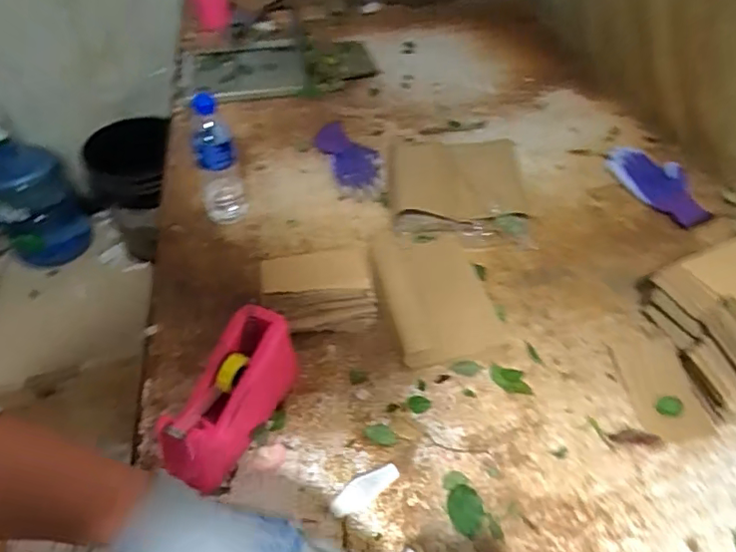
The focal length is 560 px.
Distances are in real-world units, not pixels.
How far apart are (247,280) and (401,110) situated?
18.80 inches

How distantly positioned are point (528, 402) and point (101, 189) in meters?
1.383

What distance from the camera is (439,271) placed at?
0.897m

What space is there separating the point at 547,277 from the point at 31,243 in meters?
1.638

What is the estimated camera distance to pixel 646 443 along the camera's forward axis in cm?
66.6

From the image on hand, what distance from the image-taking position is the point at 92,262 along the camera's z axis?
178.4 cm

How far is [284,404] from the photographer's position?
27.33 inches

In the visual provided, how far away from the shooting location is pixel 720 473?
645 millimetres

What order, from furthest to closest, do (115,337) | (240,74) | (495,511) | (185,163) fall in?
(115,337)
(240,74)
(185,163)
(495,511)

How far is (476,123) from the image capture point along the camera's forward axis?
44.33 inches

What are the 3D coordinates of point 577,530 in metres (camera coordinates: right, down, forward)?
(0.227, 0.276, 0.602)

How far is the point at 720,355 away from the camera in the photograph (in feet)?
2.180

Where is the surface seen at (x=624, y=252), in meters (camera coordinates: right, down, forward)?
(0.410, -0.037, 0.888)

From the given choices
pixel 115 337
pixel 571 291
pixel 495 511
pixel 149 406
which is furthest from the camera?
pixel 115 337

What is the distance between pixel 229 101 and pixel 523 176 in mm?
605

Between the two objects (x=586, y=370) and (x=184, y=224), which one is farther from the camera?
(x=184, y=224)

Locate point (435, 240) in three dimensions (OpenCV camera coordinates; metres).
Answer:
(0.107, -0.056, 0.887)

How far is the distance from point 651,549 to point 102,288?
1695 millimetres

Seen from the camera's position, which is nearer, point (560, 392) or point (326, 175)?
point (560, 392)

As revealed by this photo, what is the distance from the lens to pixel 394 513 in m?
0.612

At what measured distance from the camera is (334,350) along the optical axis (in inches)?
29.48

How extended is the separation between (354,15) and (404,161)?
24.01 inches

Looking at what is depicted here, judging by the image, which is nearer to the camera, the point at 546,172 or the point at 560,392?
the point at 560,392
